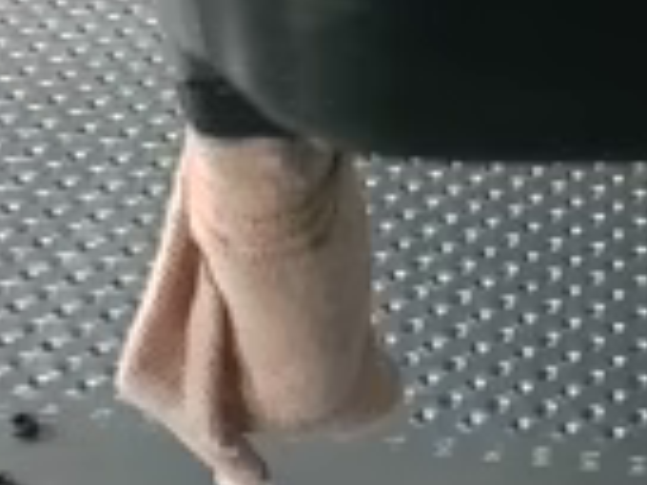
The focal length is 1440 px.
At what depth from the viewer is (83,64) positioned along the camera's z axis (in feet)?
2.508

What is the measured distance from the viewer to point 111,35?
783 mm

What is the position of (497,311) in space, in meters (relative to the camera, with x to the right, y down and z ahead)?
(0.077, 0.031, 0.636)

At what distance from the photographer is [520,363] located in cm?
61.5

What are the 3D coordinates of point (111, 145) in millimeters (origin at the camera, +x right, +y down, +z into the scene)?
(-102, -47, 719)

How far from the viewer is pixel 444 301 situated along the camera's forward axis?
641 millimetres

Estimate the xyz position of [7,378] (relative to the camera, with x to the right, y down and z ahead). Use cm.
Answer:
(-12.9, 5.6, 61.1)

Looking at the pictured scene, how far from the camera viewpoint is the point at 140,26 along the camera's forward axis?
2.592ft

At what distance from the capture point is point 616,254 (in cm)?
66.3

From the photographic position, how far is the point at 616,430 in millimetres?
588

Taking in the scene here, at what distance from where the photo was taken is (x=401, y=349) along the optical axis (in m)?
0.620

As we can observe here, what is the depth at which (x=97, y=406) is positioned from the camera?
599 mm
